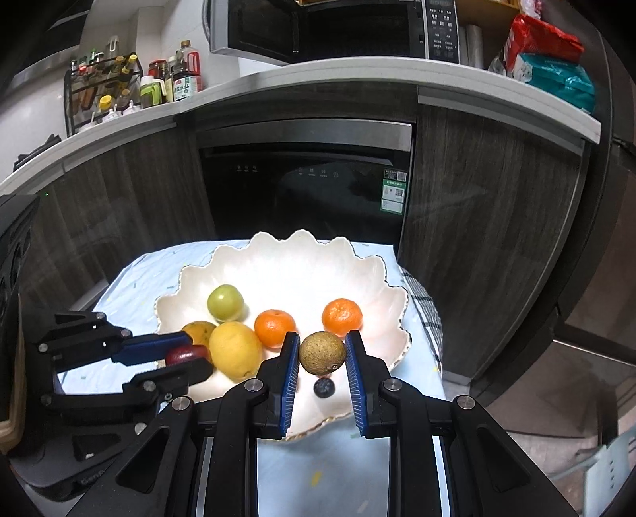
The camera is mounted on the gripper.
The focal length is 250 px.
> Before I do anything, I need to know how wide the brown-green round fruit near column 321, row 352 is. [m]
0.022 m
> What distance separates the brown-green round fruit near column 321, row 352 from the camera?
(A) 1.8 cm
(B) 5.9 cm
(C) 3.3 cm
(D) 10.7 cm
(D) 10.7 cm
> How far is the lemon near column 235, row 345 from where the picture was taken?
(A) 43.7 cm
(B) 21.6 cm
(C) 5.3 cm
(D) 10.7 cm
(B) 21.6 cm
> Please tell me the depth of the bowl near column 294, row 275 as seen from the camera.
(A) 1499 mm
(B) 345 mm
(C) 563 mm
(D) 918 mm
(B) 345 mm
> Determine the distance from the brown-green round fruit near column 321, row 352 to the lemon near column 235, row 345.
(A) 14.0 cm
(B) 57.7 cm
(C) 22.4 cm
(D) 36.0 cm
(A) 14.0 cm
